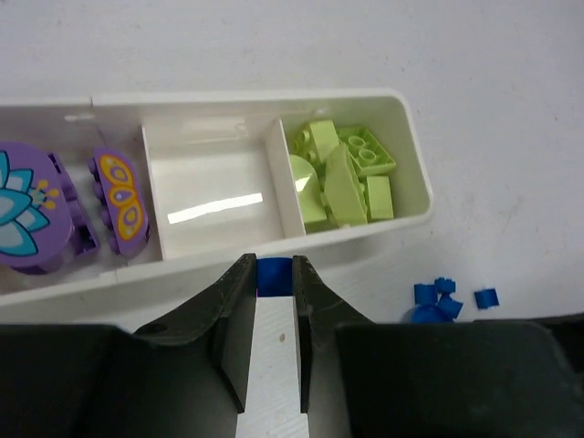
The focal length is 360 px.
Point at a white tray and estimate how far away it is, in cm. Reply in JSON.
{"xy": [383, 227], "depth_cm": 22.4}
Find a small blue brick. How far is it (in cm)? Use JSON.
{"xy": [272, 272], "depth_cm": 14.1}
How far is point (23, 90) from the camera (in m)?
0.23
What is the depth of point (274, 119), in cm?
24.0
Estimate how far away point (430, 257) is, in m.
0.31
